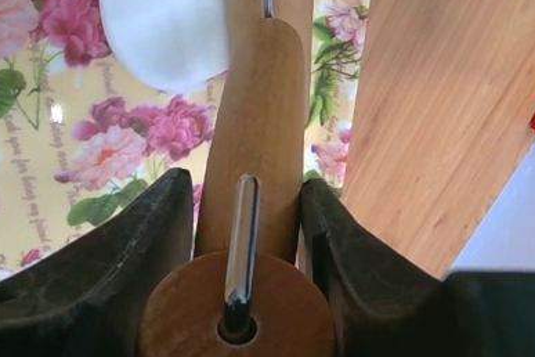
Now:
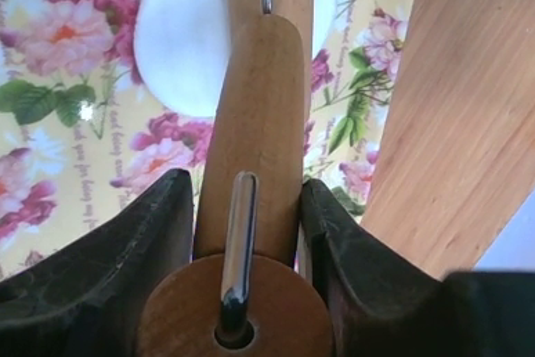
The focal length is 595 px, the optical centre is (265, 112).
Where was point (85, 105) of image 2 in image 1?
[14, 93]
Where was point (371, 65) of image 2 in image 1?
[335, 36]
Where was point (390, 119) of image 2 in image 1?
[362, 95]
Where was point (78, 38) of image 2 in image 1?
out of view
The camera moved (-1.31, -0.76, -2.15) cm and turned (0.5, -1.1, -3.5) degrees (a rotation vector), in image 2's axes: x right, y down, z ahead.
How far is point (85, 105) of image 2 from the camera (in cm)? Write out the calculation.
Match in image 1: (14, 93)
Lens distortion: small
Without the rotation = (14, 93) rotated by (-0.5, 1.1, 3.5) degrees = (29, 84)
Shift in x = 29 - 85 = -56 px
Pixels from centre = 29 - 265 = -236 px
Depth = (focal length * move right - pixels from centre * move ahead) / shift = (595 * (-1.31) - (-236) * (-2.15)) / (-56) = (-779.45 - 507.4) / (-56) = -1286.85 / (-56) = 23.0 cm
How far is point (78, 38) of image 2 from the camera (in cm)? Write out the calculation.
Match in image 1: out of view, so can't triangulate
Depth by eye ≈ 21.2 cm
